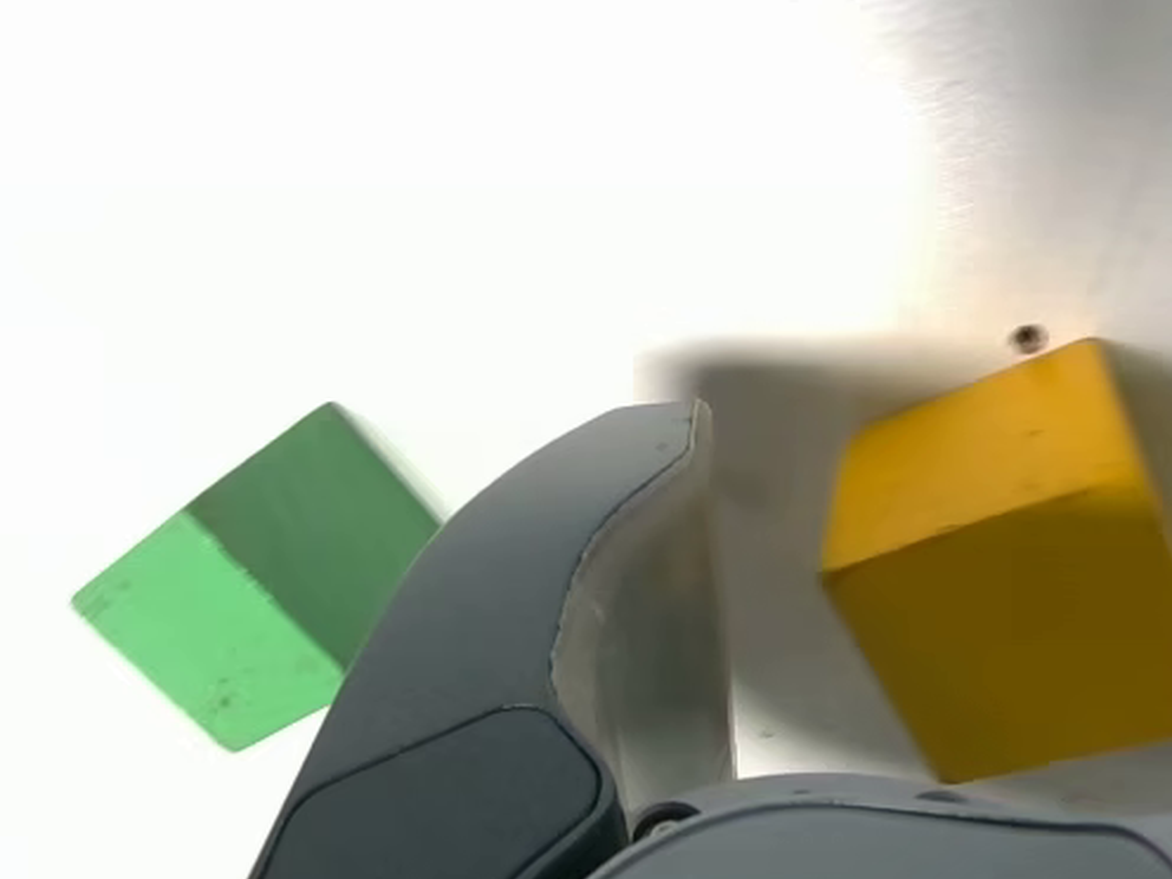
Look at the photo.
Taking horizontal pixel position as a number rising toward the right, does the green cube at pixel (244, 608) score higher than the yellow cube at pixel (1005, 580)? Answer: no
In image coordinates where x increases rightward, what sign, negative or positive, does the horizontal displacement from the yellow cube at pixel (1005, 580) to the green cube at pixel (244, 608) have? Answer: negative
